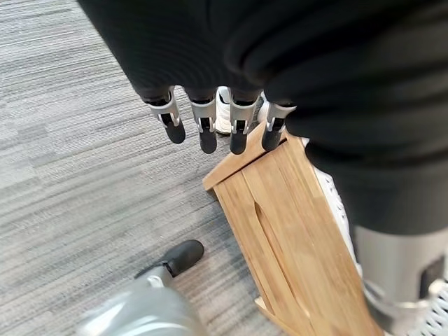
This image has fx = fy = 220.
the surface at x=192, y=70 / the surface at x=170, y=59 distance	8 millimetres
depth at the surface at x=343, y=200	64 millimetres
the surface at x=170, y=59 distance from lens	70 millimetres
nearest pick (the surface at x=256, y=158, the surface at x=61, y=158)	the surface at x=256, y=158
camera-to-surface at x=238, y=66 distance	62 millimetres
